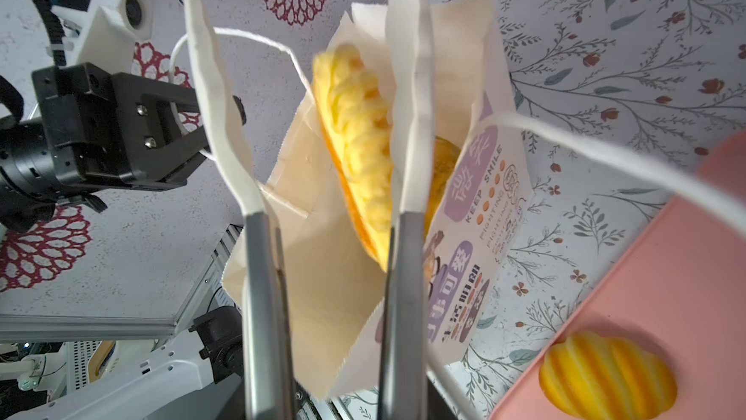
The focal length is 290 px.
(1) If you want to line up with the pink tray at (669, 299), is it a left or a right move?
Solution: right
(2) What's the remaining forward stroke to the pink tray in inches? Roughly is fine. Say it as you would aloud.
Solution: five inches
